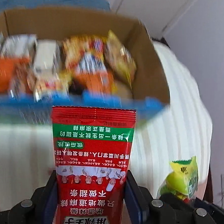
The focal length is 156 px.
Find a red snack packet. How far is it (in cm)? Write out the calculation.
Position in the image: (89, 163)
Opposite edges: (56, 181), (125, 184)
Span in the image = sqrt((125 - 56)**2 + (184 - 181)**2) = 69 px
True span ~ 4.7 cm
Distance = focal length * true span / span in the image = 156 * 4.7 / 69 = 10.6 cm
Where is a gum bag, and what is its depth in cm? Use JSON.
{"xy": [183, 176], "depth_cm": 15.6}
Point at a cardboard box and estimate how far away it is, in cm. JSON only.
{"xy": [155, 62], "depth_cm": 24.8}
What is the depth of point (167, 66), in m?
0.379
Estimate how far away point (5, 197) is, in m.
0.233
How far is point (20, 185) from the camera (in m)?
0.245
